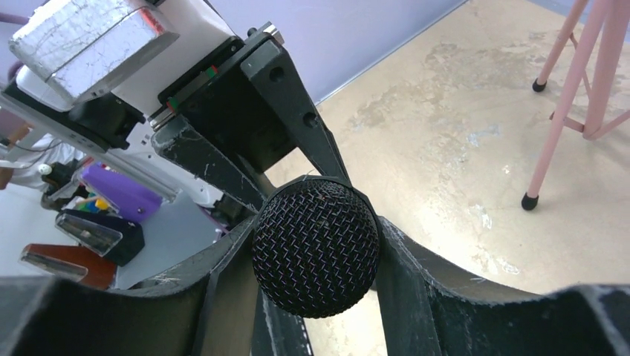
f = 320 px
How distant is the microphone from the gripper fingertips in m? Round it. 0.04
